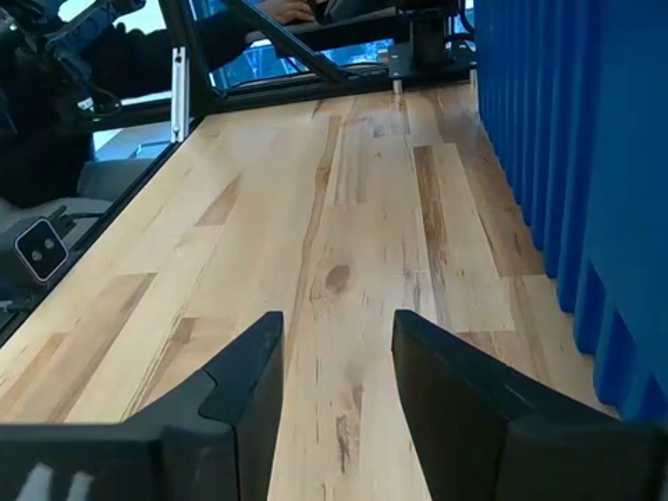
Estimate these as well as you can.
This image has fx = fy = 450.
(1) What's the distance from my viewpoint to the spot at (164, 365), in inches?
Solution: 11.1 inches
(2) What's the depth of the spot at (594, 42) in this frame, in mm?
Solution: 175 millimeters
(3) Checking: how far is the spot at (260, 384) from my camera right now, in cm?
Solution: 7.1 centimeters
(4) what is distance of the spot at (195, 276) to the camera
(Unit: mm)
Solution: 359 millimeters
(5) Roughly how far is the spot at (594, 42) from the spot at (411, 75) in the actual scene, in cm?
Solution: 51.7 centimeters
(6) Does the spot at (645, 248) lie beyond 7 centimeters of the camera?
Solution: yep
